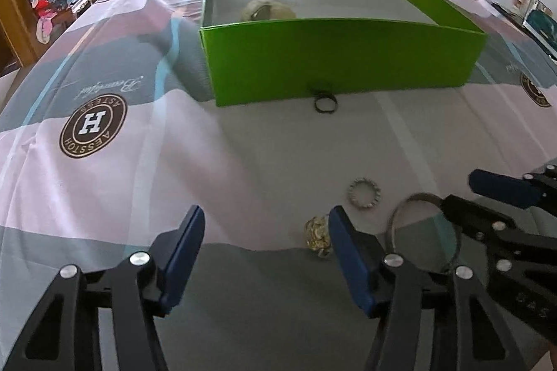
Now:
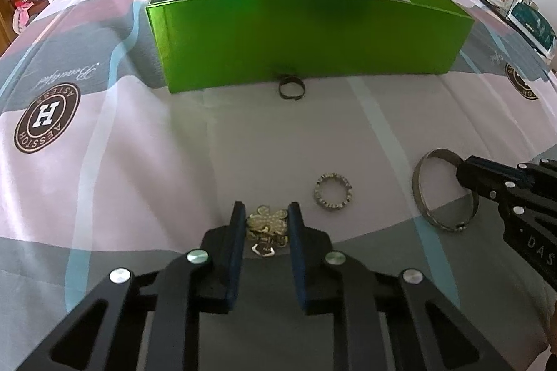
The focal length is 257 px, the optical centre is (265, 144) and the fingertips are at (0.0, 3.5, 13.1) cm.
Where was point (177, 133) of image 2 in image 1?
[228, 143]
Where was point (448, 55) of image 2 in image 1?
[464, 69]
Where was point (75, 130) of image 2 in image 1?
[125, 138]
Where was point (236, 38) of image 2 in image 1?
[278, 59]
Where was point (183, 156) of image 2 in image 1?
[234, 163]
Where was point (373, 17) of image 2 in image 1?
[398, 39]
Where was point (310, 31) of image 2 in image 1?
[341, 52]
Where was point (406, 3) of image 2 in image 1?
[427, 24]
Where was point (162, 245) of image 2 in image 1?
[221, 240]
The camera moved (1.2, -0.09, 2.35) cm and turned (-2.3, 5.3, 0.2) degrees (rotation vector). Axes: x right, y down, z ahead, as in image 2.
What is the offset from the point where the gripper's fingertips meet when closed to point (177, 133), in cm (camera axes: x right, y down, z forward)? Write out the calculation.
Match in image 1: (228, 143)
Lens distortion: too large to triangulate
Estimated depth: about 15.9 cm
Right of the camera: about -5.7 cm
Down from the camera: about -0.7 cm
Offset = (right, down, depth) - fingertips = (-5.7, -0.7, 15.9) - (0.0, 3.5, 13.1) = (-5.7, -4.2, 2.8) cm
If I closed now, would that point be between the fingertips? no
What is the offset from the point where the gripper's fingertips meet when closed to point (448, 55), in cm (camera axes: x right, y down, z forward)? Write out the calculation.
Match in image 1: (464, 69)
Lens distortion: too large to triangulate
Estimated depth: about 19.5 cm
Right of the camera: about 18.1 cm
Down from the camera: about -8.8 cm
Offset = (right, down, depth) - fingertips = (18.1, -8.8, 19.5) - (0.0, 3.5, 13.1) = (18.1, -12.3, 6.4) cm
If I closed now, would that point be between the fingertips? no
